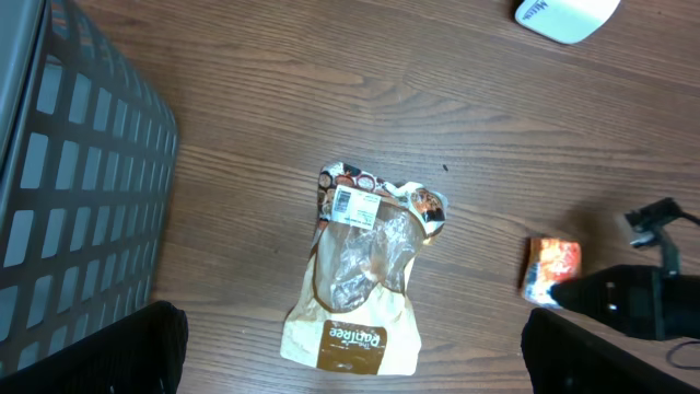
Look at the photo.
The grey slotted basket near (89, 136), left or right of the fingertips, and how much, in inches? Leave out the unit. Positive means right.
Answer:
-6.1
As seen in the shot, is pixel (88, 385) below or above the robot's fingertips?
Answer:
Below.
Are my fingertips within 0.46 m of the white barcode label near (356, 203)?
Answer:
Yes.
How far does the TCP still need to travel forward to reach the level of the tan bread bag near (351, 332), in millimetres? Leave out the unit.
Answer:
203
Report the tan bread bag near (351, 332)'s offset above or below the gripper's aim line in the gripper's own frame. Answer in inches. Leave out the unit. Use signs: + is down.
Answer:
8.6
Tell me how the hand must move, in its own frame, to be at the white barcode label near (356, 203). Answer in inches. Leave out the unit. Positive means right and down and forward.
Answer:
[0.2, 3.9, 10.5]
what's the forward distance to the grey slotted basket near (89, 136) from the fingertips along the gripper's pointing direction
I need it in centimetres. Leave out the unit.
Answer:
13.0
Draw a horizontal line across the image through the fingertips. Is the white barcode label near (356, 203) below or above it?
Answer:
Above.
